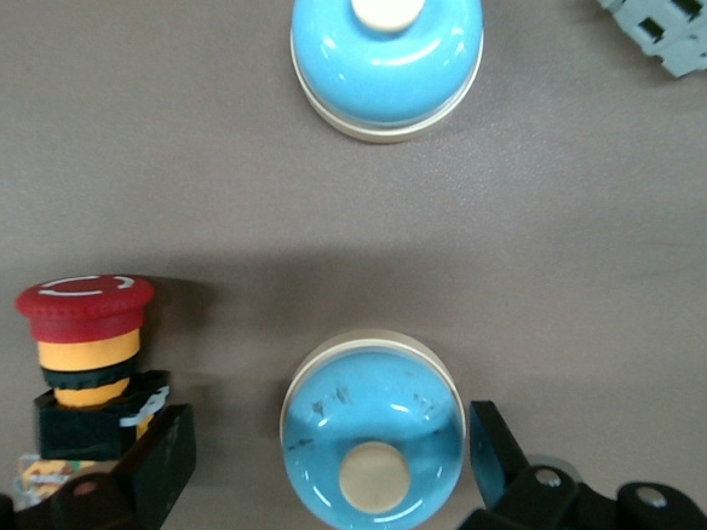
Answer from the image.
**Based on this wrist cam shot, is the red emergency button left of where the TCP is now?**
yes

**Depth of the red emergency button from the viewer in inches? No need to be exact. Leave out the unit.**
5

